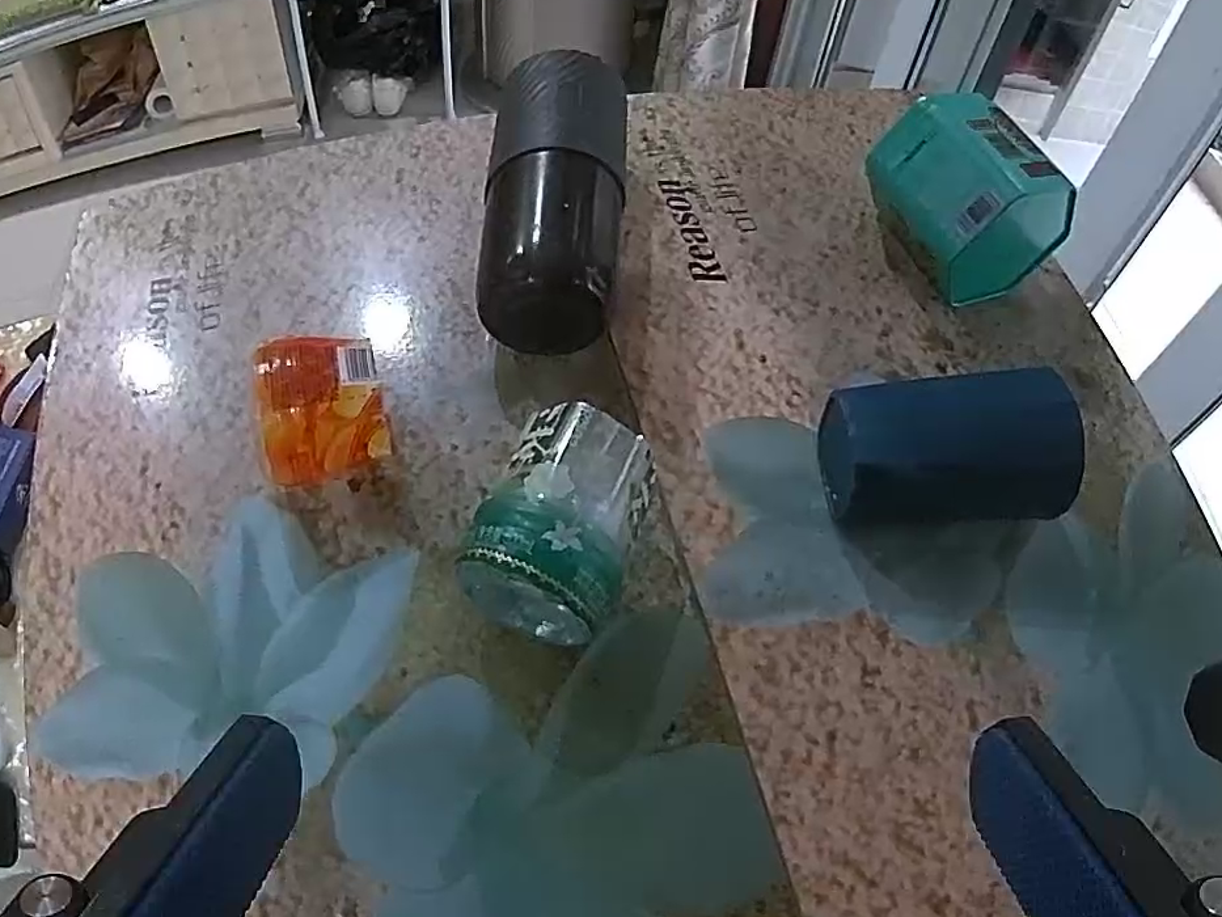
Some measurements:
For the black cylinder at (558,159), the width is three inches.
